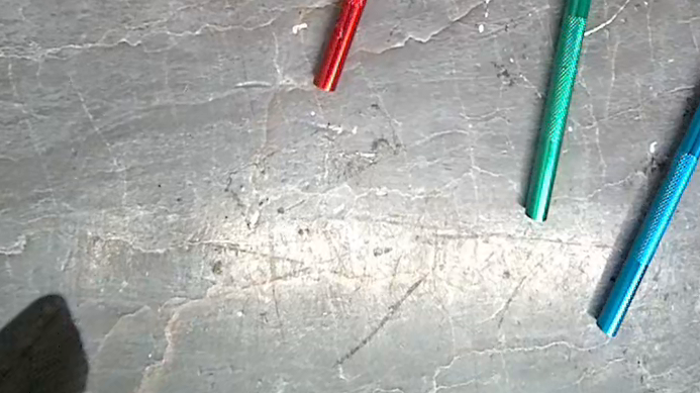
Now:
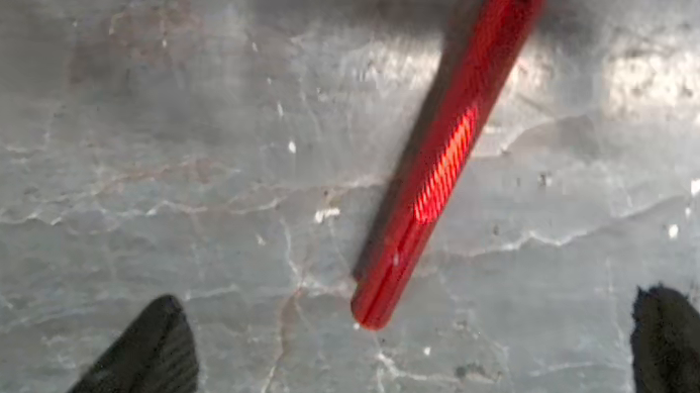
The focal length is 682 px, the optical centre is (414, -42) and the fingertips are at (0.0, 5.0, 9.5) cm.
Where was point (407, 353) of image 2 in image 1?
[343, 132]
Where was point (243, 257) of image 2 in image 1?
[249, 62]
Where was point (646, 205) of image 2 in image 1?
[465, 12]
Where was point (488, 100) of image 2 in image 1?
out of view
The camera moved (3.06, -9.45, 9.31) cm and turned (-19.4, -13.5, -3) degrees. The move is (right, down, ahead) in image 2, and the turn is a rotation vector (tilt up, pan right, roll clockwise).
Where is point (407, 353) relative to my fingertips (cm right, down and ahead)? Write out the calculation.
Same point in image 1: (343, 132)
Lens distortion: small
With the camera's turn undone = (343, 132) rotated by (19.4, 13.5, 3) degrees = (503, -103)
Disparity in y = -103 - 353 = -456 px
Pixels from centre = -103 - (-42) = -61 px
Depth = (focal length * move down - pixels from centre * move ahead) / disparity = (682 * (-9.45) - (-61) * 9.31) / (-456) = (-6444.9 - (-567.91)) / (-456) = -5876.99 / (-456) = 12.9 cm
Right of the camera ~ -0.1 cm
Down from the camera ~ 7.0 cm
Offset = (right, down, depth) - fingertips = (-0.1, 7.0, 12.9) - (0.0, 5.0, 9.5) = (-0.1, 2.0, 3.4) cm
Between the fingers? no
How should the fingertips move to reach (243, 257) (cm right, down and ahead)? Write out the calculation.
Same point in image 1: (249, 62)
Lens distortion: small
With the camera's turn undone = (249, 62) rotated by (19.4, 13.5, 3) degrees = (415, -176)
Disparity in y = -176 - 257 = -433 px
Pixels from centre = -176 - (-42) = -134 px
Depth = (focal length * move down - pixels from centre * move ahead) / disparity = (682 * (-9.45) - (-134) * 9.31) / (-433) = (-6444.9 - (-1247.54)) / (-433) = -5197.36 / (-433) = 12.0 cm
Right of the camera ~ -3.0 cm
Down from the camera ~ 4.9 cm
Offset = (right, down, depth) - fingertips = (-3.0, 4.9, 12.0) - (0.0, 5.0, 9.5) = (-3.0, -0.1, 2.5) cm
Between the fingers? no
